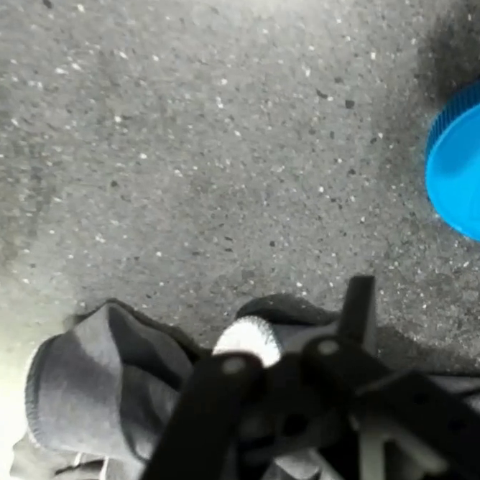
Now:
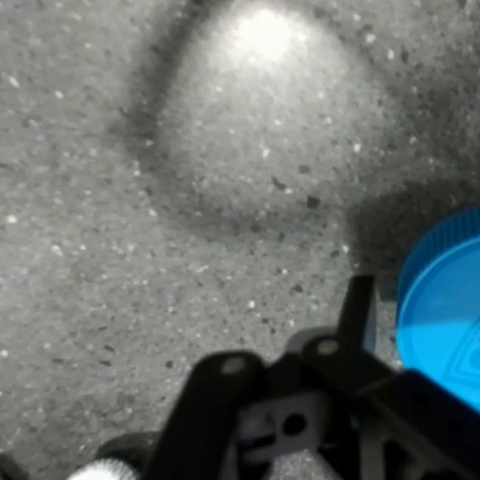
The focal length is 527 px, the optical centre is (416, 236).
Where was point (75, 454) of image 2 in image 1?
[221, 319]
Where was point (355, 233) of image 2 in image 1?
[385, 122]
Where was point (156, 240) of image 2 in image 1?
[244, 153]
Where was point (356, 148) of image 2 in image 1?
[373, 56]
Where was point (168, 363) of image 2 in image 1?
[271, 243]
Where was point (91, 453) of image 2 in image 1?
[232, 317]
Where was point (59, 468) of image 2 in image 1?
[213, 331]
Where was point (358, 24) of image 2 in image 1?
out of view
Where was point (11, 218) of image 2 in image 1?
[143, 155]
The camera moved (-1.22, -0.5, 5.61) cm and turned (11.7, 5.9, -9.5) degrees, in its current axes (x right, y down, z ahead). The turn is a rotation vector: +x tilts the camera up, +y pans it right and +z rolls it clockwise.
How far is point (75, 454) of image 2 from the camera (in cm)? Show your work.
In image 1: (221, 319)
Lens distortion: small
Corrected for the turn = (221, 319) rotated by (-11.7, -5.9, 9.5) degrees = (123, 399)
Parallax in y = 399 − 454 = -55 px
Pixels from centre = 399 − 236 = 163 px
Depth = (focal length × move down − pixels from centre × move ahead) ÷ parallax = (527 × (-0.5) − 163 × 5.61) ÷ (-55) = (-263.5 − 914.43) ÷ (-55) = -1177.93 ÷ (-55) = 21.4 cm
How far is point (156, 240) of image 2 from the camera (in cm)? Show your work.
In image 1: (244, 153)
Lens distortion: small
Corrected for the turn = (244, 153) rotated by (-11.7, -5.9, 9.5) degrees = (193, 227)
Parallax in x = 193 − 156 = 37 px
Pixels from centre = 193 − 416 = -223 px
Depth = (focal length × move right − pixels from centre × move ahead) ÷ parallax = (527 × (-1.22) − (-223) × 5.61) ÷ 37 = (-642.94 − (-1251.03)) ÷ 37 = 608.09 ÷ 37 = 16.4 cm
